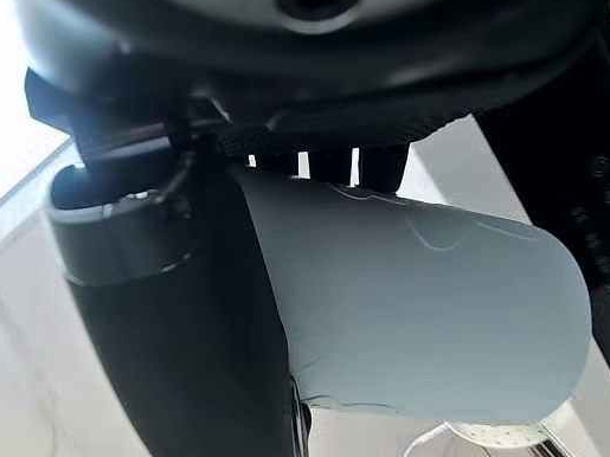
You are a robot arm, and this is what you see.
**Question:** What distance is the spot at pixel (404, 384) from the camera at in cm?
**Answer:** 9.5cm

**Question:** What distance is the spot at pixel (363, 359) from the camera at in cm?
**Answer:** 9.1cm

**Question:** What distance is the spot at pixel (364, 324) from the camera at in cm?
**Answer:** 9.0cm

